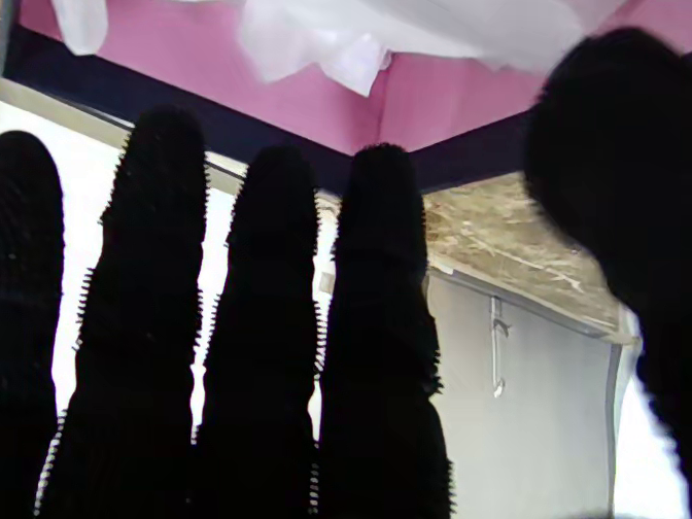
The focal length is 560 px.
Q1. what's the real distance the surface at (239, 109) to the surface at (109, 91)
A. 1.6 inches
B. 0.7 inches
C. 2.5 inches
D. 1.0 inches
A1. A

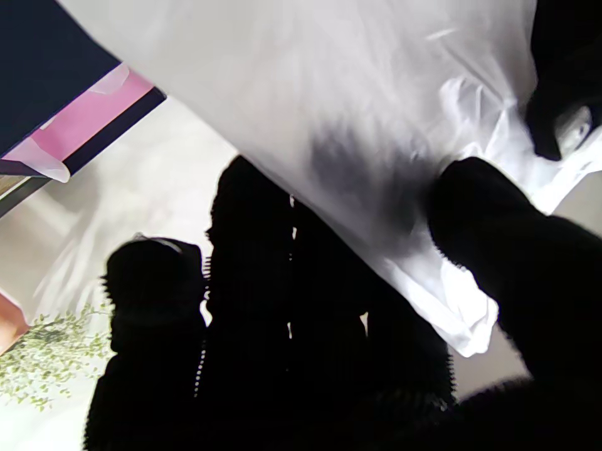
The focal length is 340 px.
Q2. what's the real distance the surface at (399, 254) to the surface at (24, 36)
A. 10.6 inches
B. 15.1 inches
A2. A

